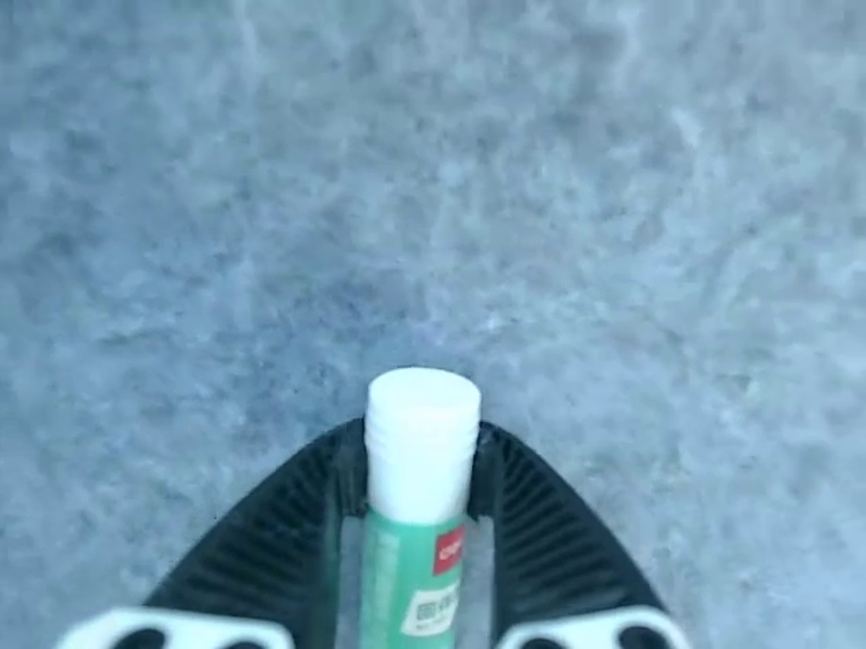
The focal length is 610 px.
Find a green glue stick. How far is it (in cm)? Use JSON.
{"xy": [422, 418], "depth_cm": 10.4}
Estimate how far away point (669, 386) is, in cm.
11.7
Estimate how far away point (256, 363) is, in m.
0.118
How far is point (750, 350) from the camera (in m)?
0.113
